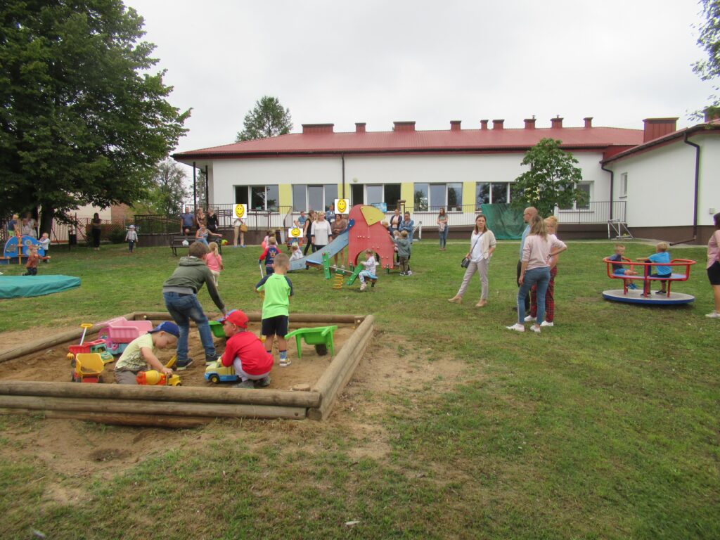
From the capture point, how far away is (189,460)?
3.72m

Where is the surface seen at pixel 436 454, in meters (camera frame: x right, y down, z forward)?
(0.61, 1.46, 3.88)

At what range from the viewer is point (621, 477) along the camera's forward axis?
3695 millimetres

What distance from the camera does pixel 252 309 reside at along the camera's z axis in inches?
383

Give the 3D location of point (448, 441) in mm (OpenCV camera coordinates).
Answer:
(737, 1436, 4098)

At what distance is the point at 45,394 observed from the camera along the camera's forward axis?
4645mm

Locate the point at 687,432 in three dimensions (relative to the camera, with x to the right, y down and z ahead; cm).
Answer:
(295, 147, 442)

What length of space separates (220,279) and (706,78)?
1901cm

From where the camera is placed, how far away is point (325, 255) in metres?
14.3

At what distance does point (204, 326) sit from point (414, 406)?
293 cm

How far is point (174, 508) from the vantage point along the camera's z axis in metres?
3.22

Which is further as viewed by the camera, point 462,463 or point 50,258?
point 50,258

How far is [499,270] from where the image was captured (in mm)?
15234

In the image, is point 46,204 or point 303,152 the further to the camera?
point 303,152

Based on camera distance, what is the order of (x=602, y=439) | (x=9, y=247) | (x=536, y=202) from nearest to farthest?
1. (x=602, y=439)
2. (x=9, y=247)
3. (x=536, y=202)

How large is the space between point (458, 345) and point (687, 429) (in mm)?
3028

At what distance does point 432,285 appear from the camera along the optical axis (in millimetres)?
12523

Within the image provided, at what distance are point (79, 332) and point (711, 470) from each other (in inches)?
310

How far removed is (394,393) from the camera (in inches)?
205

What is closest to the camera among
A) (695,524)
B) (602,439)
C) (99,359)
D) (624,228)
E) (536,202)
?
(695,524)

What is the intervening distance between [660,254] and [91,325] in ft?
34.5

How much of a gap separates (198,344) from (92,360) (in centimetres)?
192
